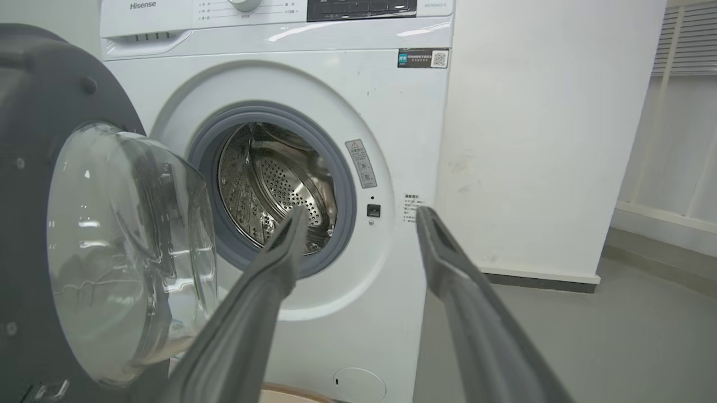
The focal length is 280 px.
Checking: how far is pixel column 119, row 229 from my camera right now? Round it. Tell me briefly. Pixel column 119, row 229 sits about 24 centimeters away.
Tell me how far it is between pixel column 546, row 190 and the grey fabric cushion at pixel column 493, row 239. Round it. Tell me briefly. I don't see a grey fabric cushion.
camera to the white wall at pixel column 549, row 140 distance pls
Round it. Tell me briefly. Close to 90 centimeters.
